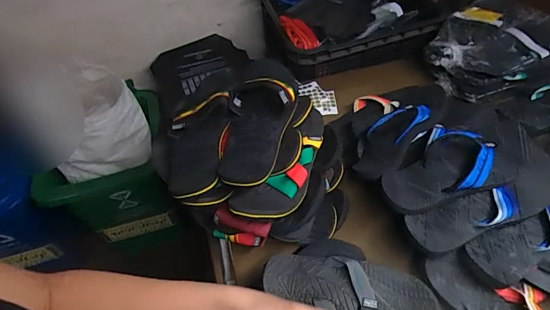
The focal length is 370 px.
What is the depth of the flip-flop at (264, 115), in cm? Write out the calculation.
Edges: (272, 60), (246, 187)
Physical span ≈ 21.2 cm
Apparent span = √((272 - 246)² + (187 - 60)²) = 130 px
Distance = focal length × physical span / apparent span = 370 × 21.2 / 130 = 60.3 cm
